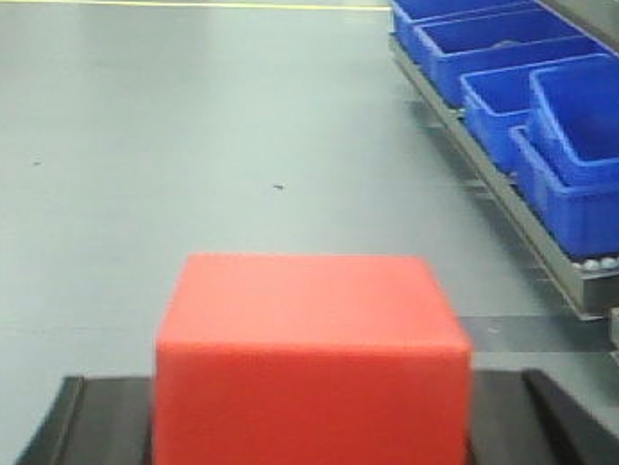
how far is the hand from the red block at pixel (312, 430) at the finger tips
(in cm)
1.1

